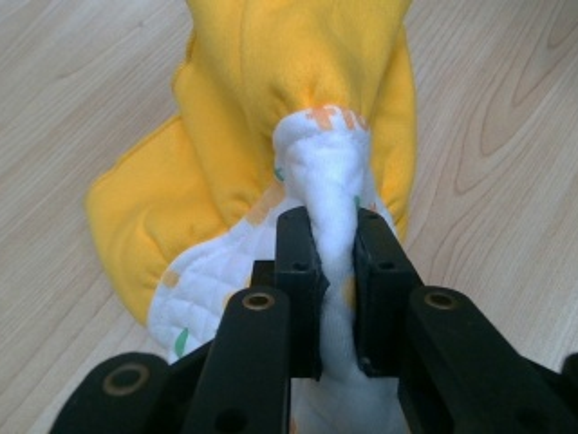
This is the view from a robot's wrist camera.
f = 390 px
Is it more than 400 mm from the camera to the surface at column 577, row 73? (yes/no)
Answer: No
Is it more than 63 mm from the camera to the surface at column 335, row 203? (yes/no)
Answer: Yes
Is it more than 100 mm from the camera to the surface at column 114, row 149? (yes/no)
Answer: Yes
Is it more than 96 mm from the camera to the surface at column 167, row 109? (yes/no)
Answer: Yes
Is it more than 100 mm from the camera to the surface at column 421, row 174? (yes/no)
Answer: Yes
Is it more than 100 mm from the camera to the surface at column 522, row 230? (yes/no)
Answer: Yes
